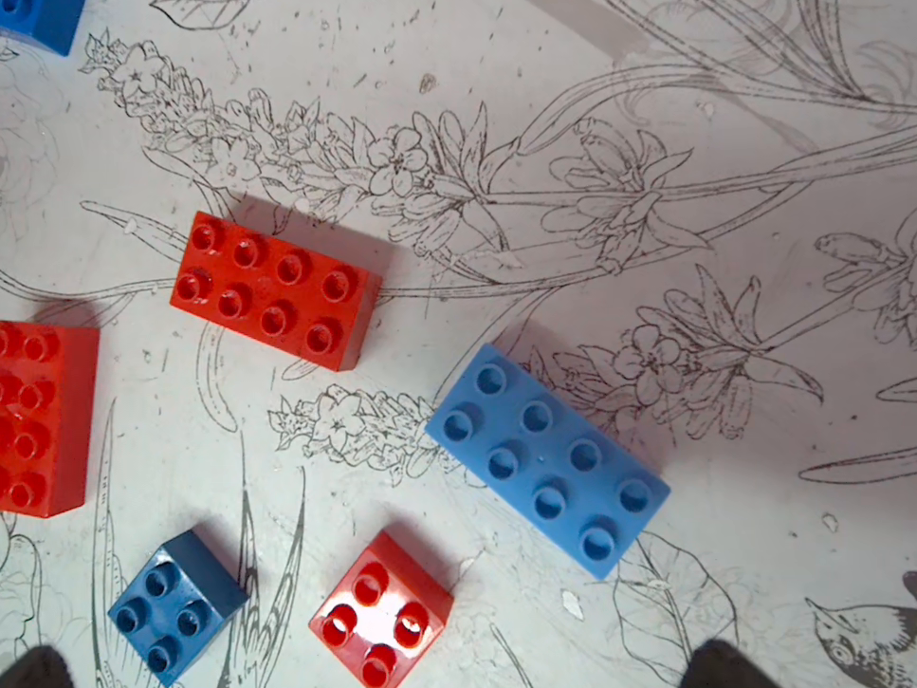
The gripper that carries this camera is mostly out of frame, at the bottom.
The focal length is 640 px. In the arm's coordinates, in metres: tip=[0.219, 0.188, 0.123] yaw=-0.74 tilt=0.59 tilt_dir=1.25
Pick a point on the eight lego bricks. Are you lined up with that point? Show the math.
Eight lego bricks: at (176, 615)
Where the gripper would land: (474, 512)
Error right in the image ~ -0.094 m
Error up in the image ~ -0.032 m
Image right, in the arm's axes = (cos(yaw), sin(yaw)) = (cos(-0.74), sin(-0.74)) = (0.738, -0.674)
Image up, in the arm's axes = (-sin(yaw), cos(yaw)) = (0.674, 0.738)
Move = error right * image right + error up * image up = -0.094 * (0.738, -0.674) + (-0.032) * (0.674, 0.738) = (-0.091, 0.040) m
New position = tip + move = (0.219, 0.188) + (-0.091, 0.040) = (0.128, 0.228) m
Distance to move = sqrt((-0.091)**2 + 0.040**2) = 0.099 m
Lined up (within 0.02 m)? 0.099 >= 0.02, so no
